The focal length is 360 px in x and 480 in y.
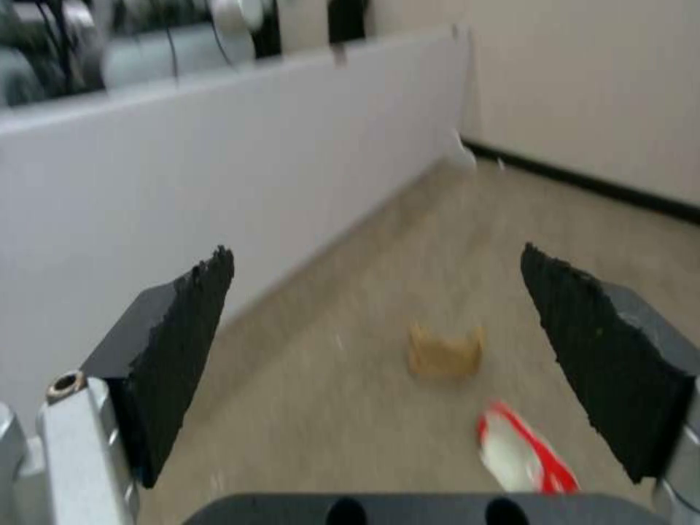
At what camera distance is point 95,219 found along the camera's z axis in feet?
1.804

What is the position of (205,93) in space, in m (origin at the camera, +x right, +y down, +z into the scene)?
(-0.267, -0.231, 0.648)

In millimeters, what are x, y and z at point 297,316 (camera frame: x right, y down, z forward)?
(-133, 100, 868)

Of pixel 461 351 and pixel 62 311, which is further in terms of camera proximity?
pixel 461 351

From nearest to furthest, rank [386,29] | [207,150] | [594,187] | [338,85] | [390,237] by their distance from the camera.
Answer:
[207,150]
[338,85]
[390,237]
[594,187]
[386,29]

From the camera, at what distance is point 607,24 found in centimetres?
121.6

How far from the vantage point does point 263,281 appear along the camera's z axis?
34.62 inches

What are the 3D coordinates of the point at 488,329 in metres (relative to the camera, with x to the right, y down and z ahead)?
(0.330, 0.124, 0.856)

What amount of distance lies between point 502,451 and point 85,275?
28.44 inches

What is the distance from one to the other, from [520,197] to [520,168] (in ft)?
0.768

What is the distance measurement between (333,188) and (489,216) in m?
0.584

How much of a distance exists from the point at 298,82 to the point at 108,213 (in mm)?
445

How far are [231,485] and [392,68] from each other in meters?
0.949

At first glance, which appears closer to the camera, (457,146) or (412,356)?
(412,356)

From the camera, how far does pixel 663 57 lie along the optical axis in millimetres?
1155

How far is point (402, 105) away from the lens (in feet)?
3.929

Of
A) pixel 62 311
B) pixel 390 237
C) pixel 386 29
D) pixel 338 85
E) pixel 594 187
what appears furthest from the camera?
pixel 386 29

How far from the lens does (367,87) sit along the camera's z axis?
1.022m

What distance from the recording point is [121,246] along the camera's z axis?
23.25 inches

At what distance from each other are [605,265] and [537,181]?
484 mm

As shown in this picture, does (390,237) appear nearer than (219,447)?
No

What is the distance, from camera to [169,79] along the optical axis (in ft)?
3.615

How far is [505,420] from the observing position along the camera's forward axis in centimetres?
62.9
